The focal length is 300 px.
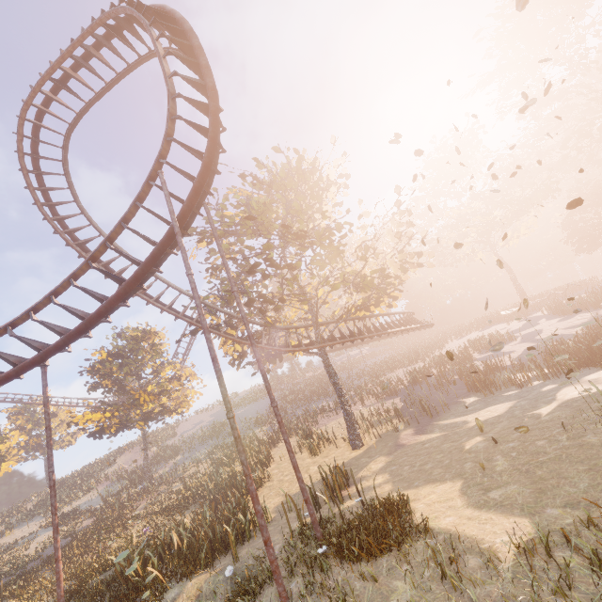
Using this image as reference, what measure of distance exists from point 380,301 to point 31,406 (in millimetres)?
58753

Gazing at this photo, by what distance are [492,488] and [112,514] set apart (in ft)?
96.9

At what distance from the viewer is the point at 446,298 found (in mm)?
73438

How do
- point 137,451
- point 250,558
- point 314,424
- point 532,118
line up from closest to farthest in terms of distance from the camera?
point 250,558 < point 314,424 < point 532,118 < point 137,451

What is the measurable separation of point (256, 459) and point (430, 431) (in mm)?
13878

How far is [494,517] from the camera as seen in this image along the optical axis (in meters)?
6.16

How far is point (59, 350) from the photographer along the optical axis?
10336 millimetres

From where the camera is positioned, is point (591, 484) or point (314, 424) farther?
point (314, 424)

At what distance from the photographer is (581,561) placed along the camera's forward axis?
14.8ft

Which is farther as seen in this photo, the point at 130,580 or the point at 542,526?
the point at 130,580

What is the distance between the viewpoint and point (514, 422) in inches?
441

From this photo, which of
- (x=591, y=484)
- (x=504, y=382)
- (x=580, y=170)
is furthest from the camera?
(x=504, y=382)

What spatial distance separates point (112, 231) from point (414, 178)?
974cm

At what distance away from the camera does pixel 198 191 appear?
10328 millimetres

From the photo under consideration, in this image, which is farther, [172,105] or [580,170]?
[172,105]

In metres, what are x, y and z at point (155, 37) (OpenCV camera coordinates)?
(-5.02, -9.11, 10.39)

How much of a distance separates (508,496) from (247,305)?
1289cm

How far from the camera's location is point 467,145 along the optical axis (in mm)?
41906

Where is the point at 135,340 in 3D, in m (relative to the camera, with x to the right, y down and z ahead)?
(-16.75, 4.06, 30.55)

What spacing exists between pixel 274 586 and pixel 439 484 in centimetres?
514

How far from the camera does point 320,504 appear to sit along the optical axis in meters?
11.5

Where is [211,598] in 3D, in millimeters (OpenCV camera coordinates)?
(-2604, 8631, 8727)

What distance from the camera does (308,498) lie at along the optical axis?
26.2ft
